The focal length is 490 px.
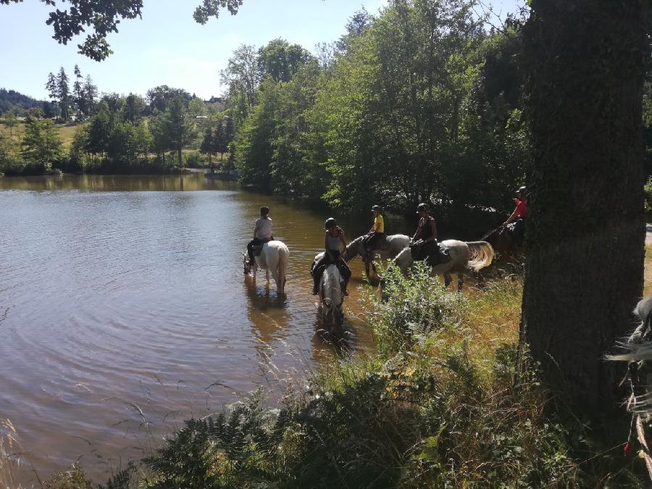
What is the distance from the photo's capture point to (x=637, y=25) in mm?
3779

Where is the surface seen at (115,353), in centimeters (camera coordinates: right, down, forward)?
(-378, 196, 889)

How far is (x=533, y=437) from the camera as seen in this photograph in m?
3.70

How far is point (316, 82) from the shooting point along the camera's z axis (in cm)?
4334

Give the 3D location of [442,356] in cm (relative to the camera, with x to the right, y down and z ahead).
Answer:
(127, 122, 537)

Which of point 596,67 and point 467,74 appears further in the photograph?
point 467,74

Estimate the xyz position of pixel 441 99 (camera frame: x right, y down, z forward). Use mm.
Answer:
(5340, -6696, 22875)

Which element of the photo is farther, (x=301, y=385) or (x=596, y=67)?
(x=301, y=385)

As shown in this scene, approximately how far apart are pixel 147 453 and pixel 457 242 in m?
8.97

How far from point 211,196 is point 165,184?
69.1 feet

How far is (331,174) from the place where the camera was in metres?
32.3

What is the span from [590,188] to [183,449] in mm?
3874

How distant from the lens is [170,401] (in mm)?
7031

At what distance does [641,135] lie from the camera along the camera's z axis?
401 centimetres

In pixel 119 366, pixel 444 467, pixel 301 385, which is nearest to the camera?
pixel 444 467

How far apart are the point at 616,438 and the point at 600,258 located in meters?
1.33

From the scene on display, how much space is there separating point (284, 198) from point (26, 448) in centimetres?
3629

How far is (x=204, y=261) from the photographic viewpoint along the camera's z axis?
17344mm

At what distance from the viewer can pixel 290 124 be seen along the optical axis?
40.2m

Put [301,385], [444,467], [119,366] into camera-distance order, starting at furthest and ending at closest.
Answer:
1. [119,366]
2. [301,385]
3. [444,467]

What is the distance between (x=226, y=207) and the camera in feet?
115

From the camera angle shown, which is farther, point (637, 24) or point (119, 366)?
point (119, 366)

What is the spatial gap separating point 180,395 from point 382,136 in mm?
18984
